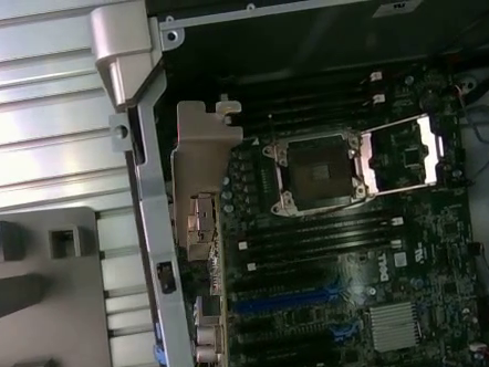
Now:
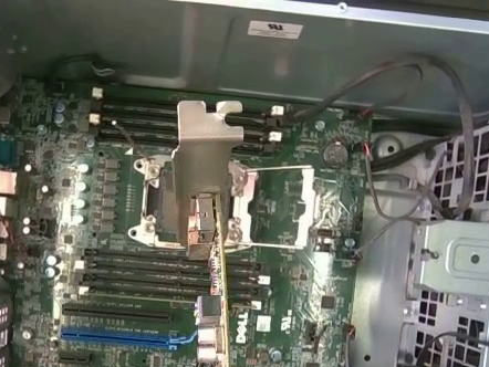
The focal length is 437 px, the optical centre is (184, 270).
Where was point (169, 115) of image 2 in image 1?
[282, 103]
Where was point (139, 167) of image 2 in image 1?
[267, 153]
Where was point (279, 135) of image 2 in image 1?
[382, 96]
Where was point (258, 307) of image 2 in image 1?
[398, 245]
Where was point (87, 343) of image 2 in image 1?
[257, 312]
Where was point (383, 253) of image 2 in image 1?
[484, 176]
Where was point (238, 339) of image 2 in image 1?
[382, 278]
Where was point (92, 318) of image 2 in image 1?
[256, 290]
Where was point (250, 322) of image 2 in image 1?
[389, 261]
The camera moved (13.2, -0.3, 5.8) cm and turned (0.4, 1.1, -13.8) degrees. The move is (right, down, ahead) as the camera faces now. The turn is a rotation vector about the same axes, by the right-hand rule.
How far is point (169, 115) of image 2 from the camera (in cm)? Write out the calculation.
Same point in image 1: (282, 103)
Lens distortion: small
Without the rotation = (282, 103) rotated by (-0.4, -1.1, 13.8) degrees = (309, 134)
Parallax in x = 309 - 169 = 140 px
Pixels from centre = 309 - 184 = 125 px
Depth = (focal length × move right - pixels from centre × move ahead) / parallax = (437 × 13.2 - 125 × 5.8) / 140 = (5768.4 - 725) / 140 = 5043.4 / 140 = 36.0 cm
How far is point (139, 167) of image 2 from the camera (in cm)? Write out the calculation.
Same point in image 1: (267, 153)
Lens distortion: small
Without the rotation = (267, 153) rotated by (-0.4, -1.1, 13.8) degrees = (283, 179)
Parallax in x = 283 - 139 = 144 px
Pixels from centre = 283 - 184 = 99 px
Depth = (focal length × move right - pixels from centre × move ahead) / parallax = (437 × 13.2 - 99 × 5.8) / 144 = (5768.4 - 574.2) / 144 = 5194.2 / 144 = 36.1 cm
